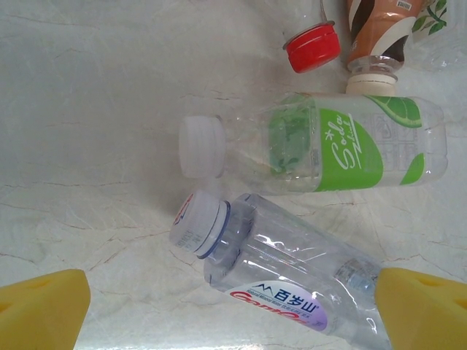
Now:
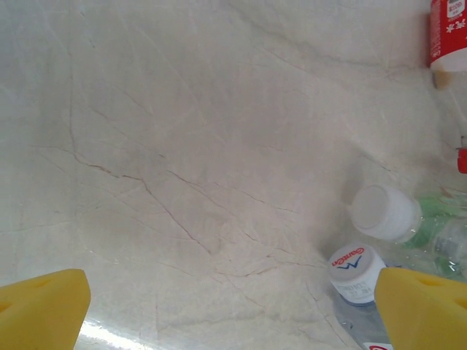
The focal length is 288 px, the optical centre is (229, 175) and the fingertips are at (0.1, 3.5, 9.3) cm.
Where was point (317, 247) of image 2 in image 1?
[167, 210]
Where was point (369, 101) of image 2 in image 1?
[171, 34]
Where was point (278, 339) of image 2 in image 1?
[160, 320]
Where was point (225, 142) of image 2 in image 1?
out of view
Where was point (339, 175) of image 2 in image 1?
[165, 125]
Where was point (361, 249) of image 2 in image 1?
[191, 196]
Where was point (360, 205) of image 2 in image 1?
[181, 149]
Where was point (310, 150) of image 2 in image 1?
[116, 110]
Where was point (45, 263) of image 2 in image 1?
out of view
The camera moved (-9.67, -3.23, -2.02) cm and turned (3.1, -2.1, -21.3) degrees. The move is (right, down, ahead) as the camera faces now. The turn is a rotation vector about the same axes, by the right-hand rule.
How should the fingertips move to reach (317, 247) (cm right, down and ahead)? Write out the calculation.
In image 1: (167, 210)
Lens distortion: small
With the camera's turn undone = (167, 210) rotated by (-3.1, 2.1, 21.3) degrees = (166, 202)
Shift in x = 166 - 317 = -151 px
Pixels from centre = 166 - 229 = -63 px
Depth = (focal length · move right - pixels from centre · move ahead) / shift = (288 · (-9.67) - (-63) · (-2.02)) / (-151) = (-2784.96 - 127.26) / (-151) = -2912.22 / (-151) = 19.3 cm
Right of the camera = (x - centre x) · depth / focal length = (317 - 229) · 19.3 / 288 = 5.9 cm
Down from the camera = (y - centre y) · depth / focal length = (247 - 175) · 19.3 / 288 = 4.8 cm
From the fingertips = (right, down, depth) - fingertips = (5.9, 4.8, 19.3) - (0.1, 3.5, 9.3) = (5.8, 1.3, 10.0) cm
Between the fingers? no
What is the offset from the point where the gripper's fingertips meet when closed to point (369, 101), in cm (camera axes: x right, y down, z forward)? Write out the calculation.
In image 1: (171, 34)
Lens distortion: small
With the camera's turn undone = (171, 34) rotated by (-3.1, 2.1, 21.3) degrees = (234, 44)
Shift in x = 234 - 369 = -135 px
Pixels from centre = 234 - 229 = 5 px
Depth = (focal length · move right - pixels from centre · move ahead) / shift = (288 · (-9.67) - 5 · (-2.02)) / (-135) = (-2784.96 - (-10.1)) / (-135) = -2774.86 / (-135) = 20.6 cm
Right of the camera ≈ 10.1 cm
Down from the camera ≈ -5.4 cm
From the fingertips = (right, down, depth) - fingertips = (10.1, -5.4, 20.6) - (0.1, 3.5, 9.3) = (10.0, -8.9, 11.3) cm
Between the fingers? no
